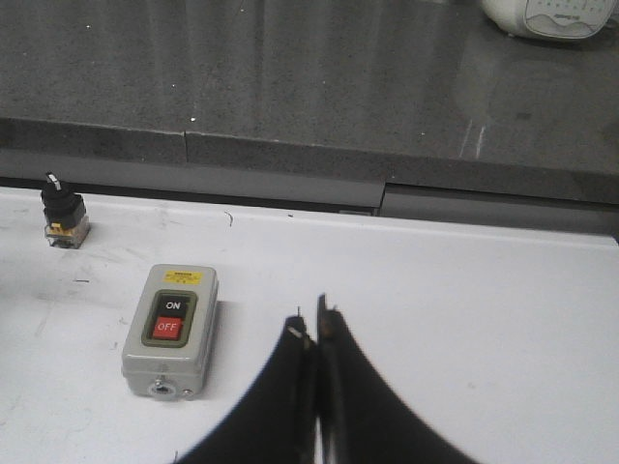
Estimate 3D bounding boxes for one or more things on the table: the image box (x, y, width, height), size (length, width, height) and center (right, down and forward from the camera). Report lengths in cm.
1. gray switch box: [122, 264, 97, 135], [9.5, 5.8, 5.4], [-10.6, 8.0, 38.7] cm

